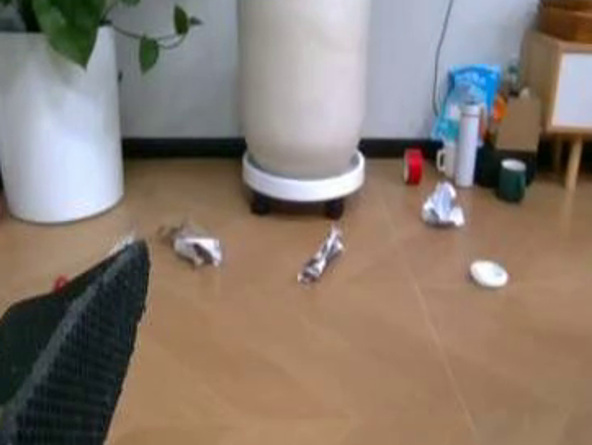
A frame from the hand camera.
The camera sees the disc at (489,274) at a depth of 128 centimetres.
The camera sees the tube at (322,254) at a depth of 133 centimetres.
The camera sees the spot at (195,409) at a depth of 93 centimetres.
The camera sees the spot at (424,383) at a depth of 98 centimetres.
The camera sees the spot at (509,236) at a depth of 149 centimetres.
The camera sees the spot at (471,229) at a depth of 152 centimetres.
